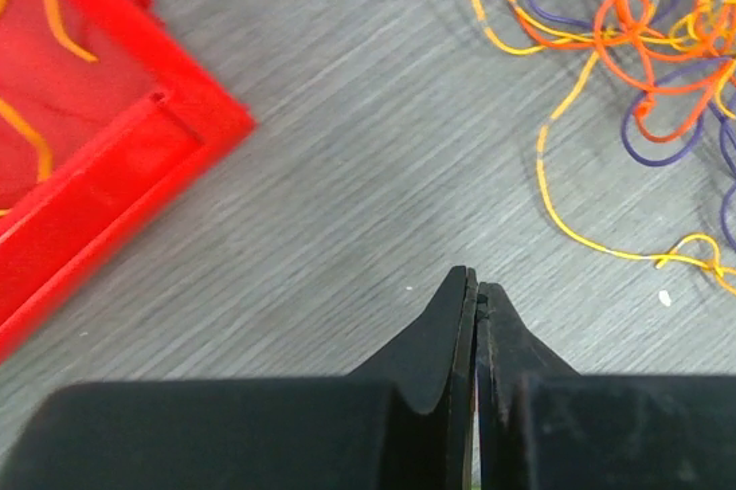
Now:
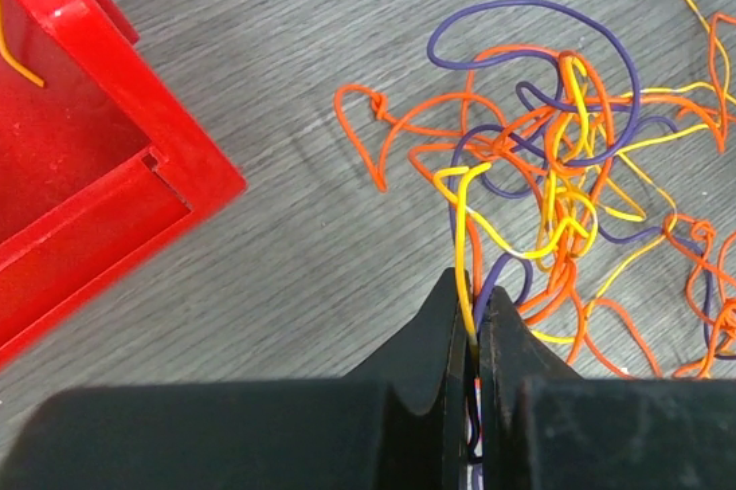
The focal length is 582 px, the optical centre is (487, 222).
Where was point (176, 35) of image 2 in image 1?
[198, 5]
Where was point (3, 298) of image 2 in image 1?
[54, 226]
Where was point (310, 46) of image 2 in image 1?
out of view
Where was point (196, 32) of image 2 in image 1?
[215, 1]
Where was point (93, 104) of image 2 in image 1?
[134, 73]
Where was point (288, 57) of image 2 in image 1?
[295, 12]
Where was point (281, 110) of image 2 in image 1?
[293, 62]
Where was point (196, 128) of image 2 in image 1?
[190, 63]
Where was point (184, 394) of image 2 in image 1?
on the gripper
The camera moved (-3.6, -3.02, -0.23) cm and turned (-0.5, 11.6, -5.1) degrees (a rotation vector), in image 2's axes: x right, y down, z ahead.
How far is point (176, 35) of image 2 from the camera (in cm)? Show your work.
In image 1: (198, 5)
Lens distortion: small
Corrected for the turn = (198, 5) rotated by (0.5, -11.6, 5.1) degrees = (56, -64)
Parallax in x = 56 − 176 = -120 px
Pixels from centre = 56 − 487 = -431 px
Depth = (focal length × move right − pixels from centre × move ahead) / parallax = (582 × (-3.6) − (-431) × (-0.23)) / (-120) = (-2095.2 − 99.13) / (-120) = -2194.33 / (-120) = 18.3 cm
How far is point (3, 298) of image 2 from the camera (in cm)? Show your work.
In image 1: (54, 226)
Lens distortion: too large to triangulate
Depth ≈ 13.5 cm
